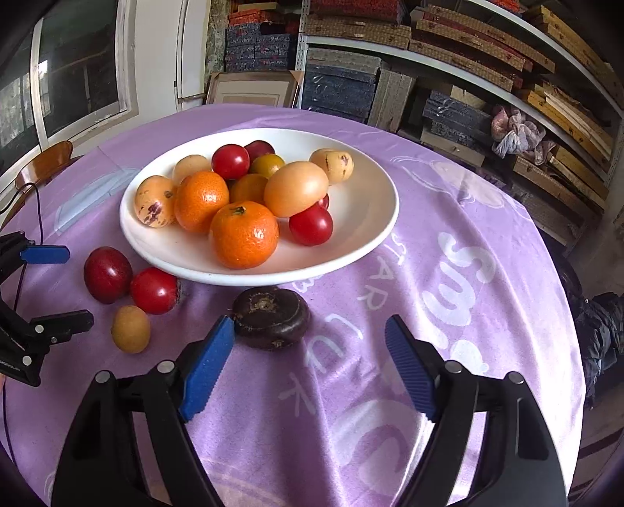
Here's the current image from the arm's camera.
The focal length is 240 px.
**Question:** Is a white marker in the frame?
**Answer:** no

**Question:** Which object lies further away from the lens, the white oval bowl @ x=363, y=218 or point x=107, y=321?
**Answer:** white oval bowl @ x=363, y=218

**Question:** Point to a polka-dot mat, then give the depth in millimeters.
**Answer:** polka-dot mat not visible

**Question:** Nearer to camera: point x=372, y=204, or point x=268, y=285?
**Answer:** point x=268, y=285

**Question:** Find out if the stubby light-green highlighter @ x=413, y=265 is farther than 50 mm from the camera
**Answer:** stubby light-green highlighter not found

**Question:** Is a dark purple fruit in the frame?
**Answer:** yes

